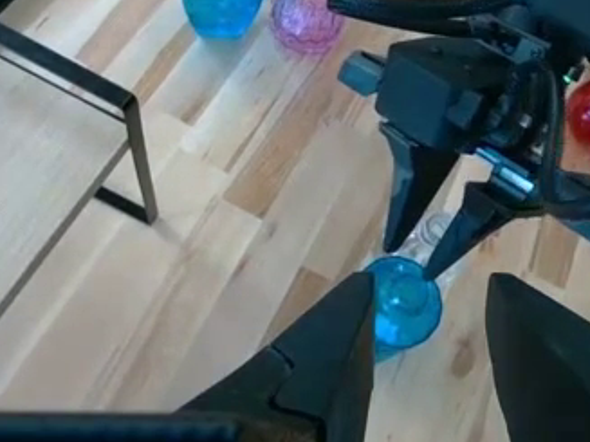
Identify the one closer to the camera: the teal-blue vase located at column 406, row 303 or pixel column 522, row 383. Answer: pixel column 522, row 383
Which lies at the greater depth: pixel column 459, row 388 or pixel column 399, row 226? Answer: pixel column 459, row 388
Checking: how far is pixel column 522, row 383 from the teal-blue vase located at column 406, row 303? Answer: 30.0cm
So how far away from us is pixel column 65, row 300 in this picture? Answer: 44.7cm
